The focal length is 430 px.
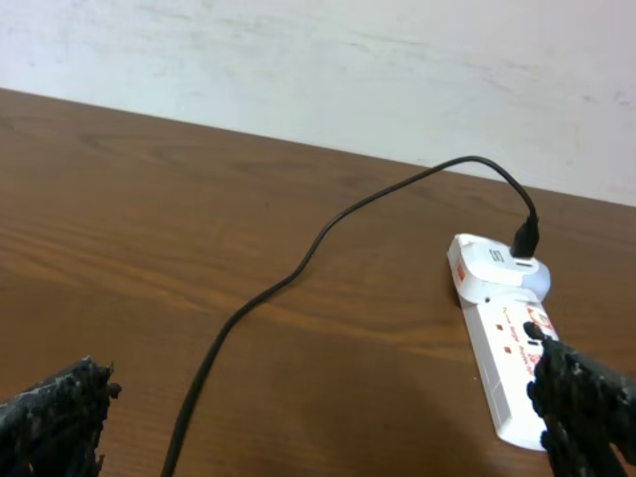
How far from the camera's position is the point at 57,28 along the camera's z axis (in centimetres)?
55.4

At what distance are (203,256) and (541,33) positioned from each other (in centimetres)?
46.6

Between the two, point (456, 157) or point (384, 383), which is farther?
point (456, 157)

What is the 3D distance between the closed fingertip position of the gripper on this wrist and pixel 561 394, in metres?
0.051

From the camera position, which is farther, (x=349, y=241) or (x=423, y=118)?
(x=423, y=118)

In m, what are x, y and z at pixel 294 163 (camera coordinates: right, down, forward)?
(-0.030, -0.097, 0.556)

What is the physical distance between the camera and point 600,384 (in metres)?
0.076

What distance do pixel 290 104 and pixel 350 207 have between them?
0.192 meters

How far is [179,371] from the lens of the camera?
10.95 inches

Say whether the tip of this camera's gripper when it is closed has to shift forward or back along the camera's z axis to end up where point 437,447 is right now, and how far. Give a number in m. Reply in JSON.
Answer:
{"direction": "forward", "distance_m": 0.170}

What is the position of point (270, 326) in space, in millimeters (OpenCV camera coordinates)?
(-35, 66, 324)

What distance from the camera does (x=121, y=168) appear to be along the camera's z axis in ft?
1.570

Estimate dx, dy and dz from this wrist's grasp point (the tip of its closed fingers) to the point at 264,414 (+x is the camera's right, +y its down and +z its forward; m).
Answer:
(-0.031, 0.074, 0.169)

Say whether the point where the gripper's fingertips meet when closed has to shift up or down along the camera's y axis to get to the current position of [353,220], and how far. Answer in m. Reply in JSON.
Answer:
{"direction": "up", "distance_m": 0.054}

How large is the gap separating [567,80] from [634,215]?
0.212 m

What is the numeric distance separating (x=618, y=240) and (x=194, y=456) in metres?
0.533

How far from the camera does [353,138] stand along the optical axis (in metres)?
0.601

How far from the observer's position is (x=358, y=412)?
276 mm

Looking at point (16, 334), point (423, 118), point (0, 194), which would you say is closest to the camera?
point (16, 334)

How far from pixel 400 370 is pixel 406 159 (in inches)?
14.64

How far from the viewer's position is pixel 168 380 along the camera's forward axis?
0.271 metres

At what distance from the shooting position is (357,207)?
0.479 m

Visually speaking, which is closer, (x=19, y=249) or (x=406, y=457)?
(x=406, y=457)

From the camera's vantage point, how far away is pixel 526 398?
0.912ft

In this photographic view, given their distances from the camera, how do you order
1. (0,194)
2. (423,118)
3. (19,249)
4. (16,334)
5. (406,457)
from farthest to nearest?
(423,118) → (0,194) → (19,249) → (16,334) → (406,457)

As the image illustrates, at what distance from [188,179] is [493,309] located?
340 mm

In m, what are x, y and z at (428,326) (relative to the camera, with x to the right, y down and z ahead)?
(0.089, 0.071, 0.351)
